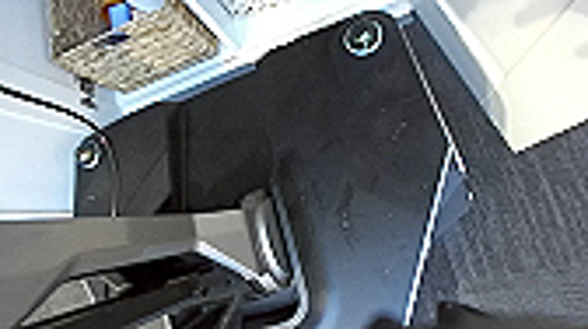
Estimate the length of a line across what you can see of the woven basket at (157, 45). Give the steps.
Actual size ~ 36.1 cm
Opposite edges: (54, 45), (215, 45)
Size in the image = 215 - 54 = 161 px
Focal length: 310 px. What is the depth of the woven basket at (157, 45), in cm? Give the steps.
Depth = focal length * actual size / size in the image = 310 * 36.1 / 161 = 69.5 cm
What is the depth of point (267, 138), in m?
0.510
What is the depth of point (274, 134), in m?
0.473
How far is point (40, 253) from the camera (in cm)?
15.5
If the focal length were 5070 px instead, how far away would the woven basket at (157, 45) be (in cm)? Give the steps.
Depth = focal length * actual size / size in the image = 5070 * 36.1 / 161 = 1136.8 cm
